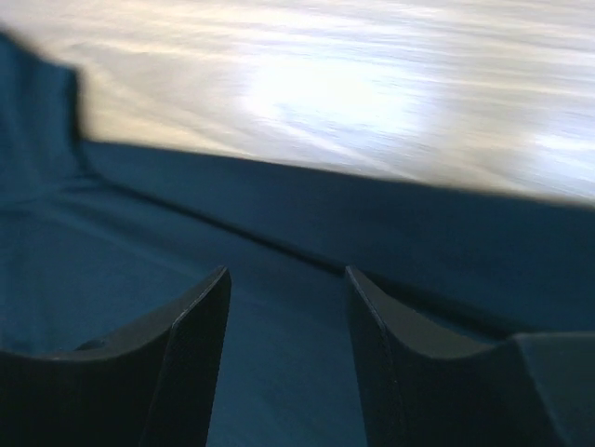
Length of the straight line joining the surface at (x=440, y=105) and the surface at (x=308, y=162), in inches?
About 3.0in.
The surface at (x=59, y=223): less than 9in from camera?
no
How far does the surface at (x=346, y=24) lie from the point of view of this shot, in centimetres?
18.2cm from the camera.
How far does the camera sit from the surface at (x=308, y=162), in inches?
It's roughly 8.3in from the lens.
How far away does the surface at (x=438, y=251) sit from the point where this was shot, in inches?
I'd say 7.4in.
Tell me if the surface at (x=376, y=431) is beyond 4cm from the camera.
yes
